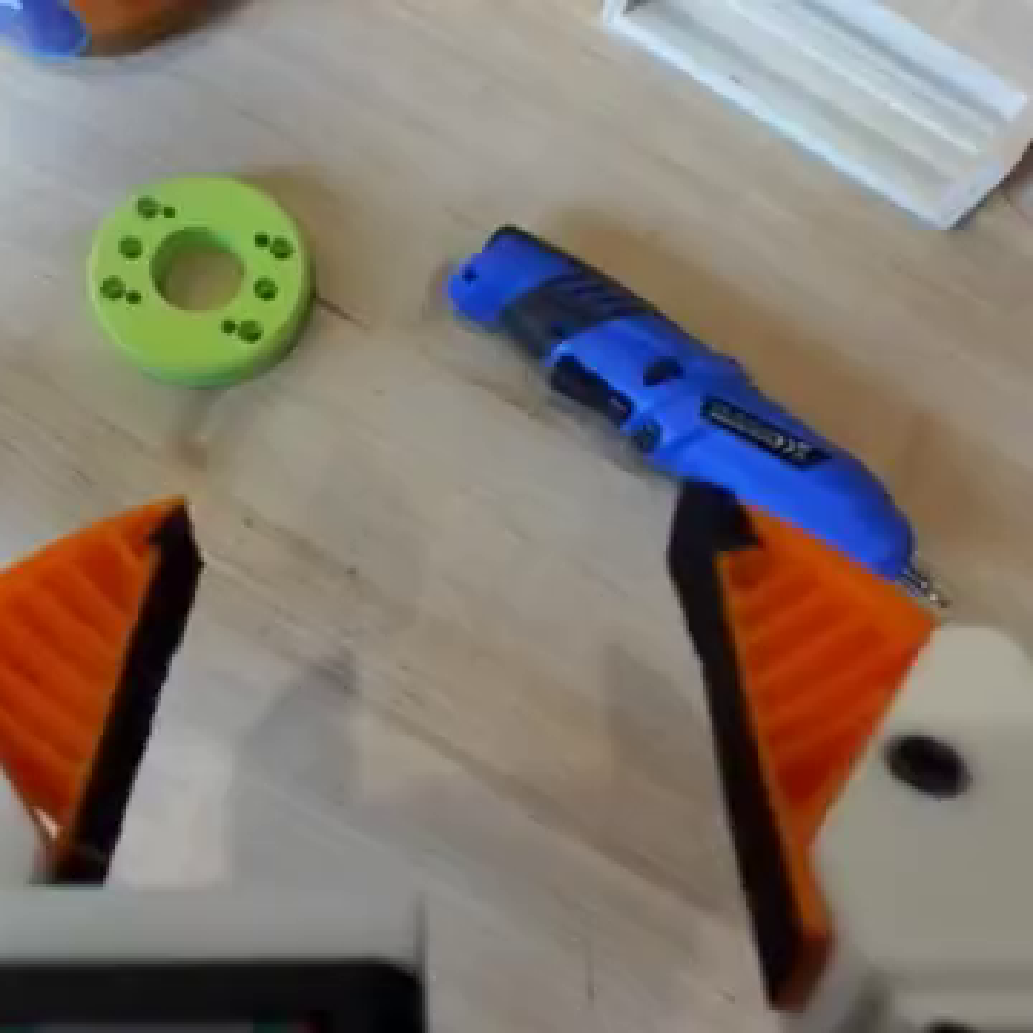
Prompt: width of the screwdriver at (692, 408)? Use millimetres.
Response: 51 millimetres

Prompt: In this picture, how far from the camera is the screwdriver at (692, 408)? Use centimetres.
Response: 40.3 centimetres

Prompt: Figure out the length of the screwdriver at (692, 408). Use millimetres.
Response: 229 millimetres

